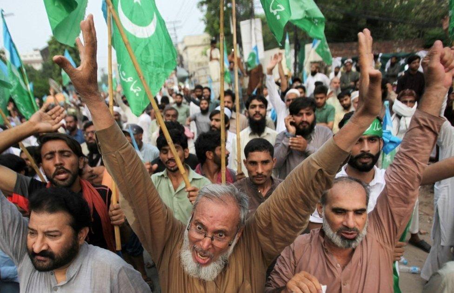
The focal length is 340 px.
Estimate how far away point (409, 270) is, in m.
4.01
